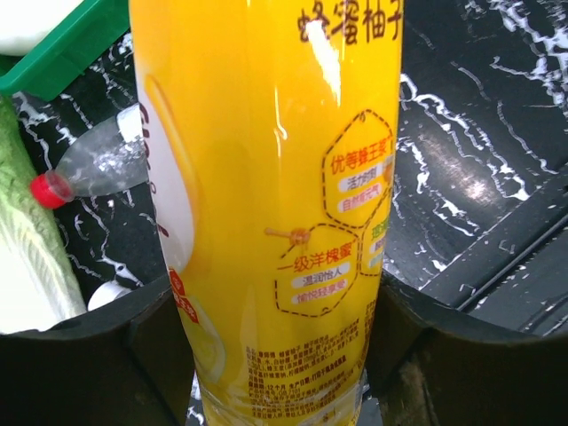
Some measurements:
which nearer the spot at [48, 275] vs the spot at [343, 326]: The spot at [343, 326]
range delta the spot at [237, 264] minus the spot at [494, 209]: -26 cm
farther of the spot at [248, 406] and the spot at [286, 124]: The spot at [248, 406]
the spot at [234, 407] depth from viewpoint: 9 cm
